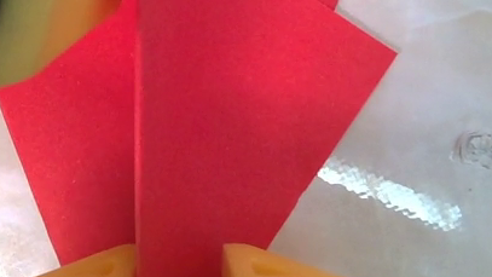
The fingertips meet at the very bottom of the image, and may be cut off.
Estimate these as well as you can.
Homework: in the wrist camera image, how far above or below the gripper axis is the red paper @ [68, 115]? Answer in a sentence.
It's 0.023 m up.
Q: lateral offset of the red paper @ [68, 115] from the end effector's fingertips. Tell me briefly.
Close to 0.025 m left.
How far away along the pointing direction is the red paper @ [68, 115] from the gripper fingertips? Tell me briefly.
About 0.019 m, forward only.
